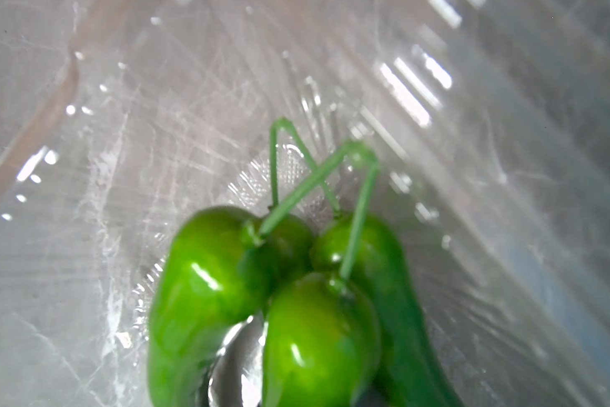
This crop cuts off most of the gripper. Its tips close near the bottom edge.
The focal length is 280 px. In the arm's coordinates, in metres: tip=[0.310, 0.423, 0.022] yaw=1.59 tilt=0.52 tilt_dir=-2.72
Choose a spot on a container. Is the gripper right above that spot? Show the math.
Container: pixel (543, 198)
Going straight down, the gripper lands at: (307, 396)
Offset right in the picture ≈ 0.071 m
Offset up in the picture ≈ 0.062 m
Picture right, in the arm's axes = (cos(yaw), sin(yaw)) = (cos(1.59), sin(1.59)) = (-0.019, 1.000)
Picture up, in the arm's axes = (-sin(yaw), cos(yaw)) = (-1.000, -0.019)
Move = offset right × picture right + offset up × picture up = 0.071 × (-0.019, 1.000) + 0.062 × (-1.000, -0.019) = (-0.063, 0.070) m
Target = tip + move = (0.310, 0.423) + (-0.063, 0.070) = (0.247, 0.493) m
Length of the move = √((-0.063)² + 0.070²) = 0.094 m
Lined up (within 0.02 m)? 0.094 ≥ 0.02, so no
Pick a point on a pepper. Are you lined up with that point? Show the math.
Pepper: pixel (221, 278)
Going straight down, the gripper lands at: (307, 396)
Offset right in the picture ≈ -0.014 m
Offset up in the picture ≈ 0.040 m
Picture right, in the arm's axes = (cos(yaw), sin(yaw)) = (cos(1.59), sin(1.59)) = (-0.019, 1.000)
Picture up, in the arm's axes = (-sin(yaw), cos(yaw)) = (-1.000, -0.019)
Move = offset right × picture right + offset up × picture up = -0.014 × (-0.019, 1.000) + 0.040 × (-1.000, -0.019) = (-0.040, -0.015) m
Target = tip + move = (0.310, 0.423) + (-0.040, -0.015) = (0.270, 0.408) m
Length of the move = √((-0.040)² + (-0.015)²) = 0.043 m
Lined up (within 0.02 m)? 0.043 ≥ 0.02, so no
